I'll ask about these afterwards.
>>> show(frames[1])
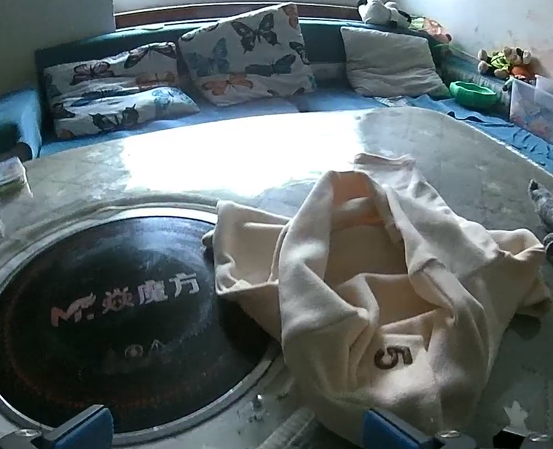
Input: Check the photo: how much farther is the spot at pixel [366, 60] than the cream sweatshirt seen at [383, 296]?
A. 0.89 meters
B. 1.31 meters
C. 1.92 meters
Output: C
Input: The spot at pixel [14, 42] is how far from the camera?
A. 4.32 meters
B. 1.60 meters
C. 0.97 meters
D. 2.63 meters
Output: B
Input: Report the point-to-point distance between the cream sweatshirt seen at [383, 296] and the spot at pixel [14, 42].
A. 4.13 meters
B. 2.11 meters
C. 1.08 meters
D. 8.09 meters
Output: B
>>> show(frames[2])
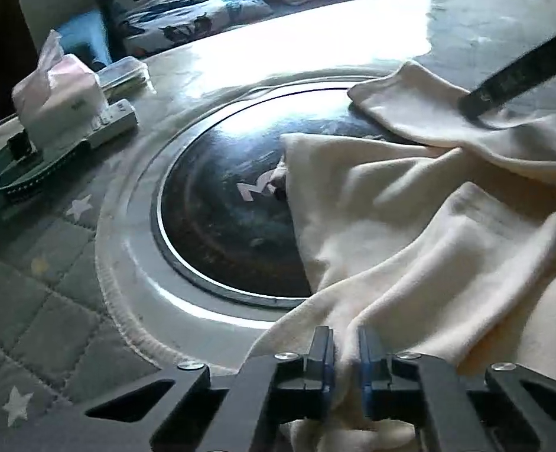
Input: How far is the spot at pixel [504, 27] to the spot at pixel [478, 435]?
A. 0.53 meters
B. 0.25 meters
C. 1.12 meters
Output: A
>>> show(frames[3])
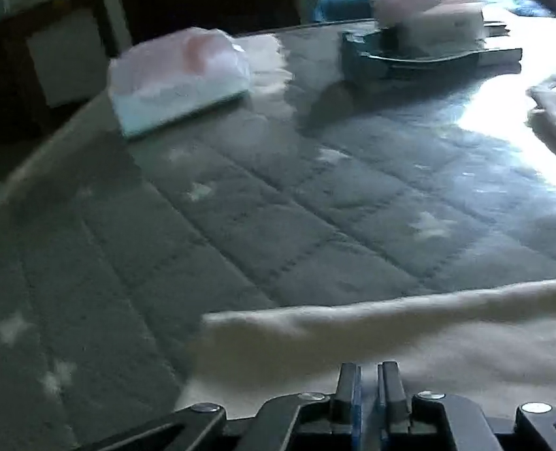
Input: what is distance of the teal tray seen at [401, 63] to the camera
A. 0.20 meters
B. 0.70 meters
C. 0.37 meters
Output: C
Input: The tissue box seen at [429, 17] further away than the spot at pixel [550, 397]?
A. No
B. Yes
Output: B
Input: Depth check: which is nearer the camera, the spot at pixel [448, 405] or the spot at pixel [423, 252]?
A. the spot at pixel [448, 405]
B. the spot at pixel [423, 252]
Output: A
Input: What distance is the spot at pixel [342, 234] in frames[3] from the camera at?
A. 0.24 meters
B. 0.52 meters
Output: A
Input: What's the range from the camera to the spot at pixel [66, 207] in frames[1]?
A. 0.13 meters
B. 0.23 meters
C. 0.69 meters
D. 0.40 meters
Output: D
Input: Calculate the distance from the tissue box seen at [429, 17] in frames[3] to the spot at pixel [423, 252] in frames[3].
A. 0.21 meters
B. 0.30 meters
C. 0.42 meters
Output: B
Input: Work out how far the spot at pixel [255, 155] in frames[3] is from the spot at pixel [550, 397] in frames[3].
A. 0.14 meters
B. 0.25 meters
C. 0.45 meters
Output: B
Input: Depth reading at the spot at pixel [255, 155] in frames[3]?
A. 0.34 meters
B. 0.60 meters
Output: A
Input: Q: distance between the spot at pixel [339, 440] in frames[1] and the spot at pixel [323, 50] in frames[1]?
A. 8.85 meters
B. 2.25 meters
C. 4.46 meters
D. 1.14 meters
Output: B
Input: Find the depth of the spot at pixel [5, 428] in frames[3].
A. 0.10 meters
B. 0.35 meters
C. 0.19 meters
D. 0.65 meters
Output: C
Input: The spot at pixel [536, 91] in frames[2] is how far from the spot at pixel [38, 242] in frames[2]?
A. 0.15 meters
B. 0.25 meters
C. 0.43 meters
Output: C
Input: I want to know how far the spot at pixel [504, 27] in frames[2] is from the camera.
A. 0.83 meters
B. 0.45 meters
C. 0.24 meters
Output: B
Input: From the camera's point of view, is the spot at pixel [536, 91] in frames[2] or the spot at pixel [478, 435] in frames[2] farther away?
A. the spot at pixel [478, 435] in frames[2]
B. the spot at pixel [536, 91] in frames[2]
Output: B
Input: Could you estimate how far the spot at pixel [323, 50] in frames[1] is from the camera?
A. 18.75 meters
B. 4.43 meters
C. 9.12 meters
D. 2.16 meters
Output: D
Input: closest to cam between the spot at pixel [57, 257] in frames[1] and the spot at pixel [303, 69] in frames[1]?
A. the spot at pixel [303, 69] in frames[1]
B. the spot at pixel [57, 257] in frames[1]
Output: B
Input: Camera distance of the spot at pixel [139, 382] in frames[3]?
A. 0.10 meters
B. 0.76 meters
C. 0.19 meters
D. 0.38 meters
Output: C
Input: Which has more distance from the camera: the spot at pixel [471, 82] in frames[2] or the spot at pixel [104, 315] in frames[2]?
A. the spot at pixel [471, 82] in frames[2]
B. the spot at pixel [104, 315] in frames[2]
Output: A
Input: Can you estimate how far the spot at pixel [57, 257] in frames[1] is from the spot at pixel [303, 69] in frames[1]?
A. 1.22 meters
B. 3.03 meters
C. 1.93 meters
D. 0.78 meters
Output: C
